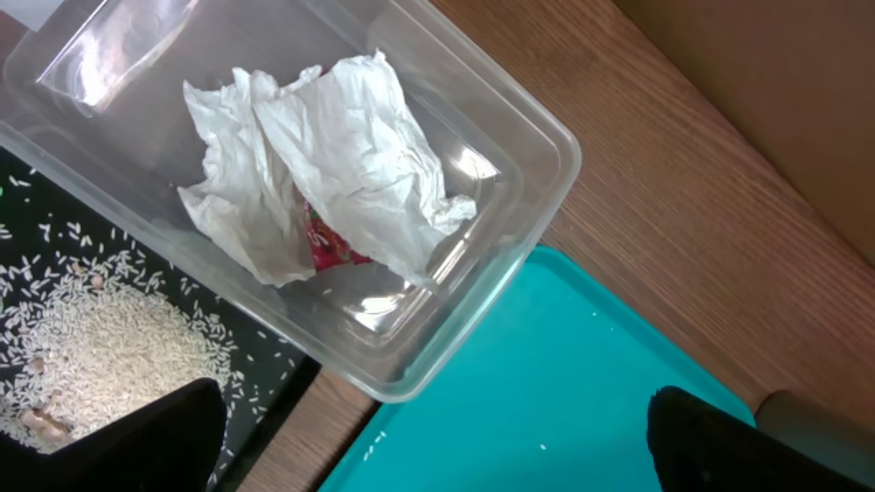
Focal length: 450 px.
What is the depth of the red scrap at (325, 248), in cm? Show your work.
True size: about 2.2 cm
Opposite edges: (313, 262), (338, 234)
Size in pixels = sqrt((338 - 313)^2 + (262 - 234)^2) = 38 px
Depth = focal length * true size / size in pixels = 450 * 2.2 / 38 = 26.1 cm
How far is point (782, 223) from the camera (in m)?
0.407
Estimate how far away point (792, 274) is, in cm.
41.1
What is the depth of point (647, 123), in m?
0.379
